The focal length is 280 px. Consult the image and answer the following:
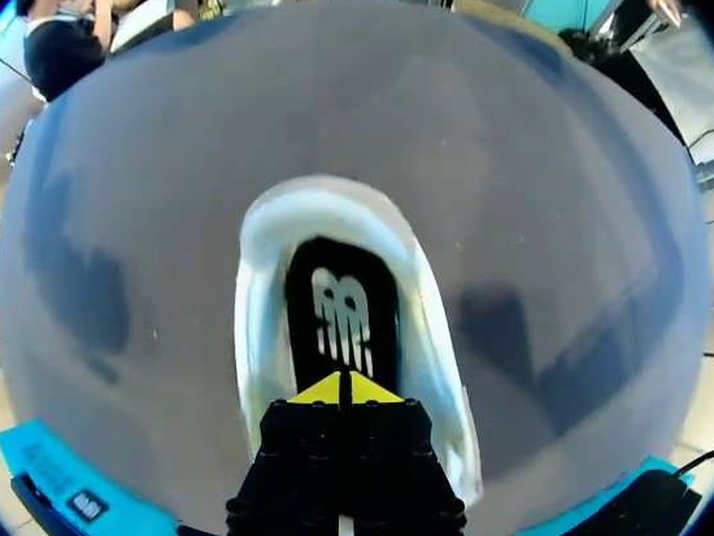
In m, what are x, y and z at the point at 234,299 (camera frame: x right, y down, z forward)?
(-0.088, 0.022, 0.183)

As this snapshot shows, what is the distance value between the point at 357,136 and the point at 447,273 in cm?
12.1

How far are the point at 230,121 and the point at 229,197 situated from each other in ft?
0.245

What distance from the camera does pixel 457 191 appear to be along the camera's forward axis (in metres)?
0.190

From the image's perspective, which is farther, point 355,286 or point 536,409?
point 536,409

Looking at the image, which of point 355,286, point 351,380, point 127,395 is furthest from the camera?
point 127,395

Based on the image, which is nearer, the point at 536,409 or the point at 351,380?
the point at 351,380

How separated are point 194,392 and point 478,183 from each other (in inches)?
11.01

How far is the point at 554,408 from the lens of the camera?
0.177 meters

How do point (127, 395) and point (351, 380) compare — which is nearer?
point (351, 380)

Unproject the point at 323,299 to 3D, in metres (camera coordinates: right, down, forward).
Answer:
(-0.017, 0.016, 0.137)

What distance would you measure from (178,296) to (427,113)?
25.0 cm

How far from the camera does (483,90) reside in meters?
0.200

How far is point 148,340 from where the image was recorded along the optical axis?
0.179 meters

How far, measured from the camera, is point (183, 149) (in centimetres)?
19.3

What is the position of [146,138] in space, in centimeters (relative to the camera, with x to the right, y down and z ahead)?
(-21.3, -13.3, 19.4)

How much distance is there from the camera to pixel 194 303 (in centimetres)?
18.2

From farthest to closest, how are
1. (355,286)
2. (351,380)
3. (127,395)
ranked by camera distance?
1. (127,395)
2. (355,286)
3. (351,380)

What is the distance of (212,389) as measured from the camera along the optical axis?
17.7cm

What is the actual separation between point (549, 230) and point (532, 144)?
81mm

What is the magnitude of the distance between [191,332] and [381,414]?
0.556 feet

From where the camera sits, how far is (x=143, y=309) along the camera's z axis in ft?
0.593

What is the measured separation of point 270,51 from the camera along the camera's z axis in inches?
8.00
